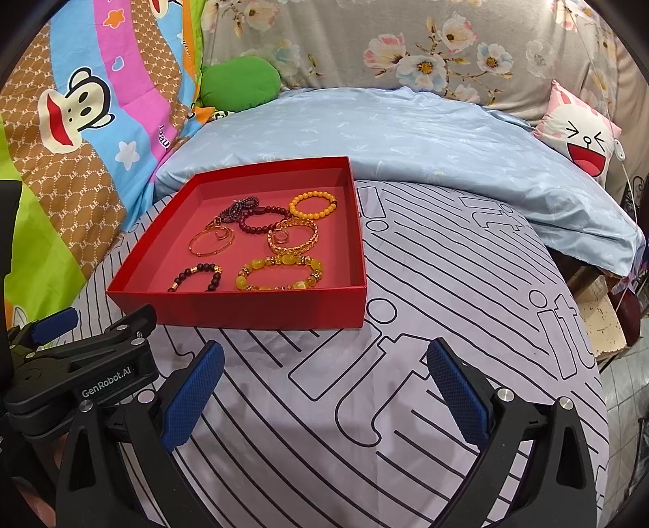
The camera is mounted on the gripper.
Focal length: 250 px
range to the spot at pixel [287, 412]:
152 mm
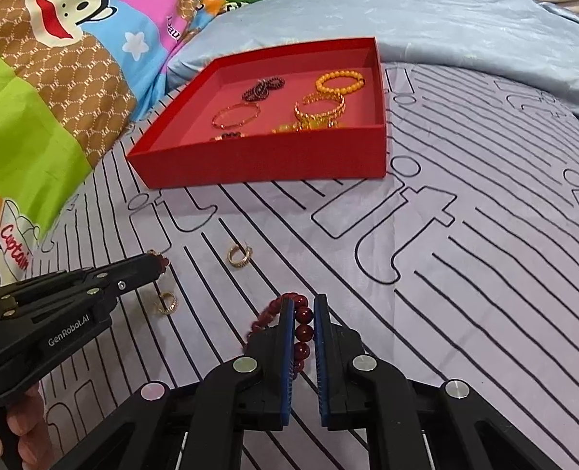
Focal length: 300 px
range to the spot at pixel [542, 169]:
194 mm
